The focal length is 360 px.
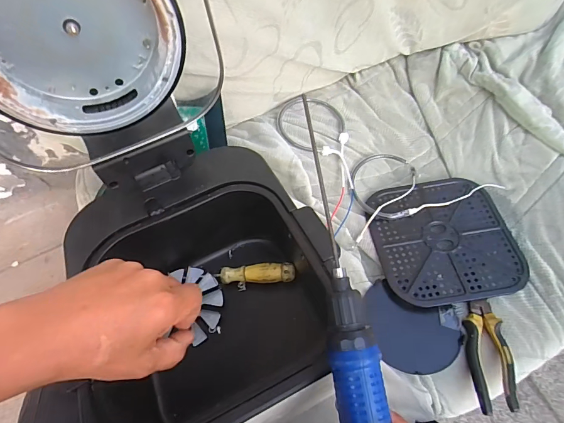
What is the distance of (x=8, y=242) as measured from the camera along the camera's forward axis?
1024 millimetres

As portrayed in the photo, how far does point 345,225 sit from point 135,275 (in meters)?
0.378

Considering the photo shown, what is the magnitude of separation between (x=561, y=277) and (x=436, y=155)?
27.2cm

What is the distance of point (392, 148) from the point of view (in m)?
0.678

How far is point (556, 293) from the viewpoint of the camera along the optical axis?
1.691 feet

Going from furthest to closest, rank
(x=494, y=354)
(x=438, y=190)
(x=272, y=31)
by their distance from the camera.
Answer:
1. (x=438, y=190)
2. (x=272, y=31)
3. (x=494, y=354)

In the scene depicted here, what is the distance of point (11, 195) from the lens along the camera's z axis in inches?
38.01

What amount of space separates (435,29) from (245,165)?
1.574 feet

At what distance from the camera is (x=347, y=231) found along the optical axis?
23.18 inches

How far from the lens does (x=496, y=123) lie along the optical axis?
0.654 m

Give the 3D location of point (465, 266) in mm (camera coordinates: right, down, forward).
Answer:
(283, 85, 552)

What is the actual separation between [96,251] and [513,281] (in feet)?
1.892

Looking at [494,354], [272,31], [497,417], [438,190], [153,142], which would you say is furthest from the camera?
[497,417]

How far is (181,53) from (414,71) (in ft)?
1.742

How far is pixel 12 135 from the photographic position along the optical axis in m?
0.827

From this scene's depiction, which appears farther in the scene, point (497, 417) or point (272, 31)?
point (497, 417)

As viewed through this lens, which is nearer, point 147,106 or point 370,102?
point 147,106

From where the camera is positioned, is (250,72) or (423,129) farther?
(423,129)

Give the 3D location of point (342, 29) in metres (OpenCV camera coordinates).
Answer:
(0.106, -0.320, 0.626)

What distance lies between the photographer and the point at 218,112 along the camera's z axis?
56.5 centimetres

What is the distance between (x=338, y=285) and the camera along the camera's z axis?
30.5cm

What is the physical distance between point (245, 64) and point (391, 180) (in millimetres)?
326

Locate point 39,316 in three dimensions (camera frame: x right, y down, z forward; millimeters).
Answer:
(-173, 75, 255)
